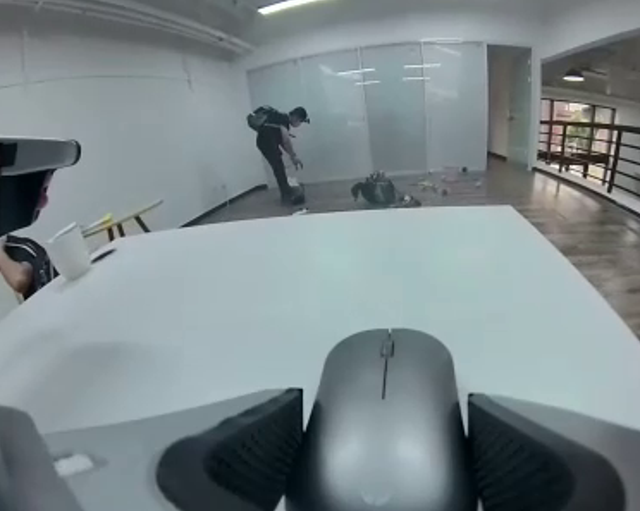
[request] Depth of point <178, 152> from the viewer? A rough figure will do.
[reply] 322 cm.
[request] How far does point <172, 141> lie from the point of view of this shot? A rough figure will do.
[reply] That's 312 cm.
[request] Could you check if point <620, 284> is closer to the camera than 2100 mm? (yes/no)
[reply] Yes
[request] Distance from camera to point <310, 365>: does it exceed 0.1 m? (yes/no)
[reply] Yes
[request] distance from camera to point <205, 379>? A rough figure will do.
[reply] That's 16 cm.
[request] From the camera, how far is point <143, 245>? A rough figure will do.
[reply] Estimated at 47 cm.
